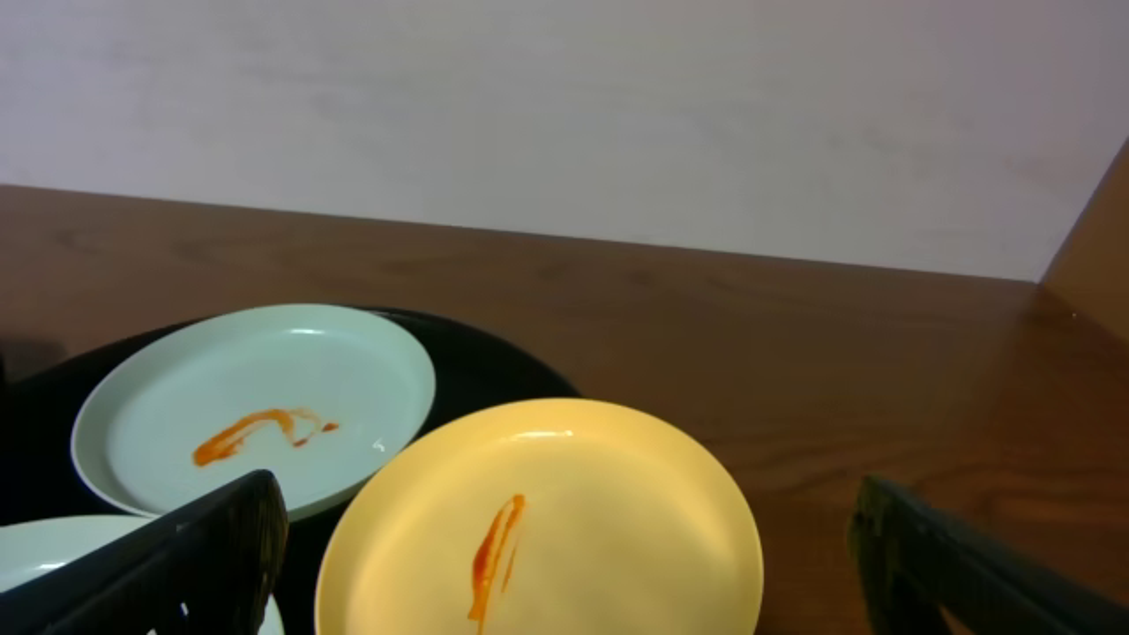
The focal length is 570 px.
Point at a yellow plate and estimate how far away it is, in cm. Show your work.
Location: (618, 554)
Edges: (344, 516), (750, 516)
Span in the image = 750 - 344 = 406 px
Actual span ≈ 18.2 cm
Depth = focal length * actual span / span in the image = 570 * 18.2 / 406 = 25.6 cm
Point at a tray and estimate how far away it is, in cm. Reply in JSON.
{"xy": [487, 373], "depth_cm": 38.3}
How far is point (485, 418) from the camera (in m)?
0.310
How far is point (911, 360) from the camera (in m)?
0.473
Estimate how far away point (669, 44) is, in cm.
52.6
